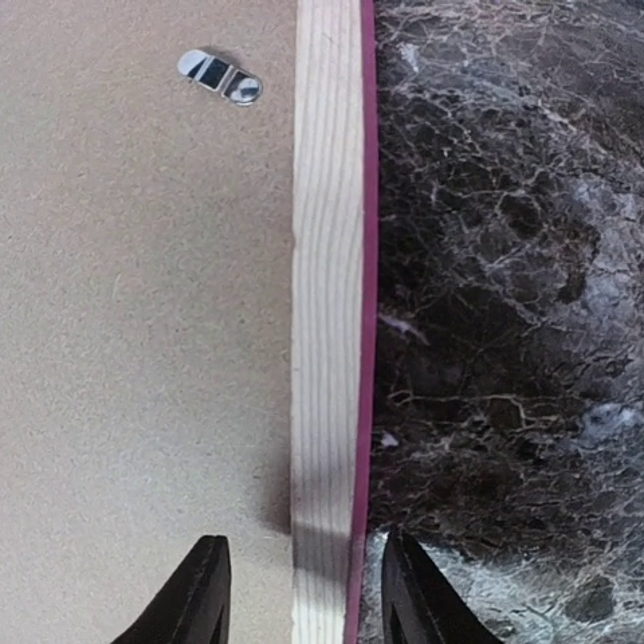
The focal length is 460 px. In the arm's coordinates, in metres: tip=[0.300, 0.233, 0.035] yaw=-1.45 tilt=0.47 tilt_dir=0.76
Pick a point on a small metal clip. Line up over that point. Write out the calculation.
Small metal clip: pixel (199, 66)
Spot straight below the gripper: (316, 538)
Error right in the image ≈ -0.030 m
Error up in the image ≈ 0.115 m
Image right, in the arm's axes = (cos(yaw), sin(yaw)) = (cos(-1.45), sin(-1.45)) = (0.121, -0.993)
Image up, in the arm's axes = (-sin(yaw), cos(yaw)) = (0.993, 0.121)
Move = error right × image right + error up × image up = -0.030 × (0.121, -0.993) + 0.115 × (0.993, 0.121) = (0.111, 0.044) m
Target = tip + move = (0.300, 0.233) + (0.111, 0.044) = (0.411, 0.277) m
Length of the move = √(0.111² + 0.044²) = 0.119 m
Lined up before the move (within 0.02 m)? 0.119 ≥ 0.02, so no
